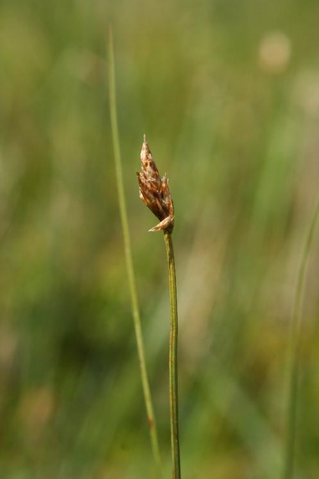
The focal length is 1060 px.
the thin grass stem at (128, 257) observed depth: 6.8 inches
